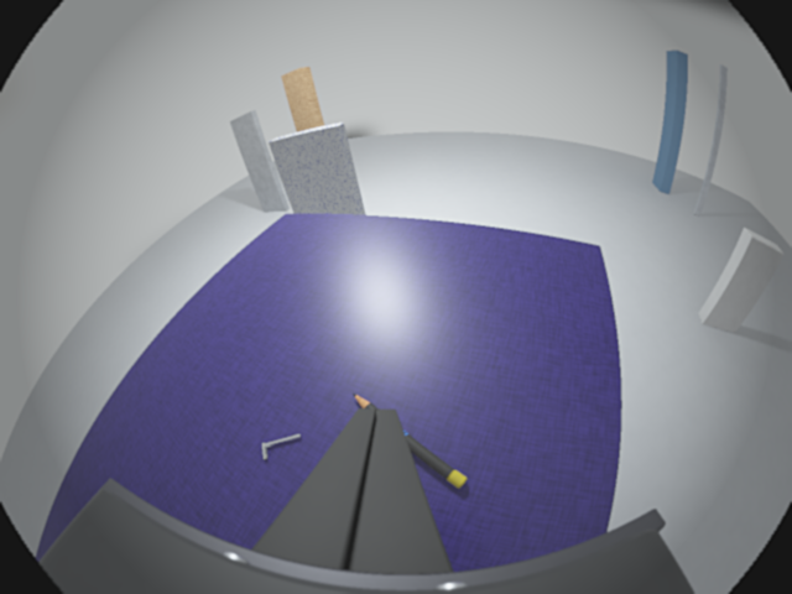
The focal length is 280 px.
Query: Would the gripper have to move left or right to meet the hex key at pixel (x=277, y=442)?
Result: Looks like left.
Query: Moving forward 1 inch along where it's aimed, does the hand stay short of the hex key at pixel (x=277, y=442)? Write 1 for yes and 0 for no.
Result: 1
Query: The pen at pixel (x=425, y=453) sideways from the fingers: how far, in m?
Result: Probably 0.026 metres to the right.
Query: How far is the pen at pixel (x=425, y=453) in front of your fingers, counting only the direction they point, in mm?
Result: Close to 69 millimetres.
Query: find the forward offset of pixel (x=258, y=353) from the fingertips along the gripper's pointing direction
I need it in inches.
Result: Close to 7.2 inches.
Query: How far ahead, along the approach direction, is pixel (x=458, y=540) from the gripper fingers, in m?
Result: Pixel (x=458, y=540) is 0.012 metres ahead.
